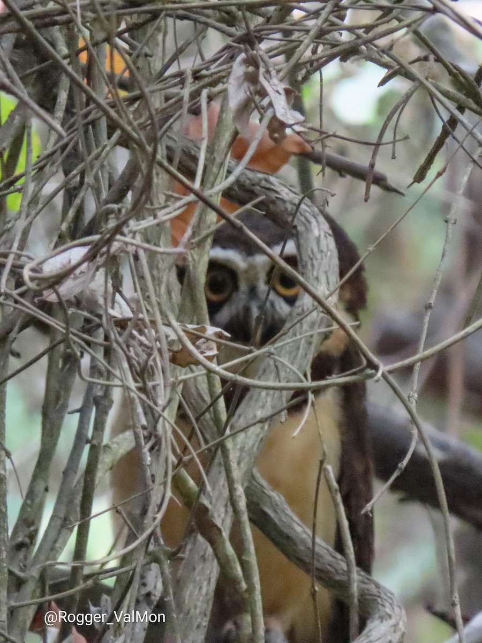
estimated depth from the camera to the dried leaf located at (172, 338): 85.8 centimeters
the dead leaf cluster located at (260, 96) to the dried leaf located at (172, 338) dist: 18.1 centimeters
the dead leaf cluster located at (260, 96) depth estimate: 87.9 centimeters
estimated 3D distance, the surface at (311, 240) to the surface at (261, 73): 25.7 centimeters
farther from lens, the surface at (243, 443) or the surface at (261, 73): the surface at (243, 443)
